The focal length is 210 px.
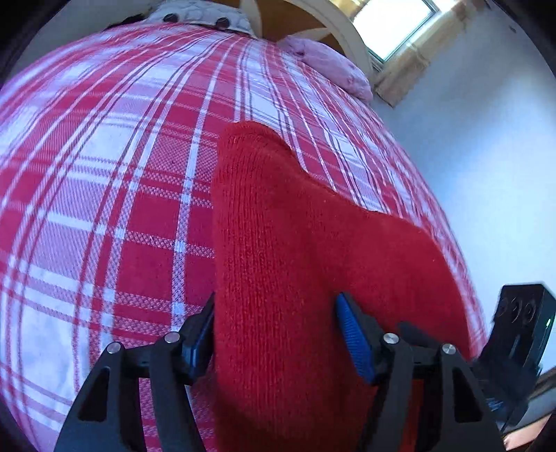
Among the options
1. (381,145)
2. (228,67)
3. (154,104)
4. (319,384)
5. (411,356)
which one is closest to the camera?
(411,356)

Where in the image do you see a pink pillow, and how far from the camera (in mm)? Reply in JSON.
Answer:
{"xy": [330, 66], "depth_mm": 843}

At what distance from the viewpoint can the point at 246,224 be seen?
11.1 cm

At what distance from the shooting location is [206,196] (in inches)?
5.51

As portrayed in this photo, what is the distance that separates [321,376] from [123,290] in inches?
4.20

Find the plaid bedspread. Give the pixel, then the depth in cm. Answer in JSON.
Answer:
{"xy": [105, 194], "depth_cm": 9.8}

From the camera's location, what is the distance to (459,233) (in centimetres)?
107.9

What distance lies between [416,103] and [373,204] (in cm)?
179.3

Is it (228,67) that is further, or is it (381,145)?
(381,145)

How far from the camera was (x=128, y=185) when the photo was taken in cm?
11.0

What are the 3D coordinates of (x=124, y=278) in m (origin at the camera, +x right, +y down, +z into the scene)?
(-0.079, 0.020, 0.086)

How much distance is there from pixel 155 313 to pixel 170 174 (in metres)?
0.10

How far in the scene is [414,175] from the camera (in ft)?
1.99

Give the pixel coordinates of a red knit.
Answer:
(295, 249)

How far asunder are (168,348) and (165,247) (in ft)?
0.20

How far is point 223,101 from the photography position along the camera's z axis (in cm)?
22.9

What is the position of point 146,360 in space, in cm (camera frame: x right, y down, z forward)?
(-5.0, 4.6, 5.9)

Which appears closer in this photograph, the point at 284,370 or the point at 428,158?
the point at 284,370

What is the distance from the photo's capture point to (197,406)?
7.3 centimetres

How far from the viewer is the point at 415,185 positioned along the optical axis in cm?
52.6
